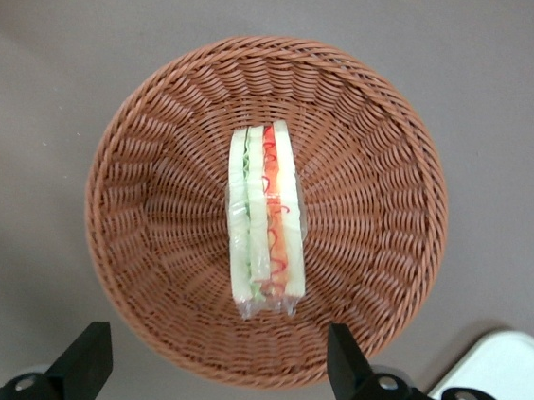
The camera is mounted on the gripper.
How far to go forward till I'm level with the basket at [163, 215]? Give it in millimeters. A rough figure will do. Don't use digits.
One hundred eighty-six millimetres

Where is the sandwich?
The sandwich is in the basket.

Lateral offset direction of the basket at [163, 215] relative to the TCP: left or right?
Left

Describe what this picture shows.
A wrapped sandwich lies in a round brown woven basket on a grey surface, with two black gripper fingers at the bottom edge and part of a white object in the lower right corner.

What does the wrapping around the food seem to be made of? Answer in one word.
plastic

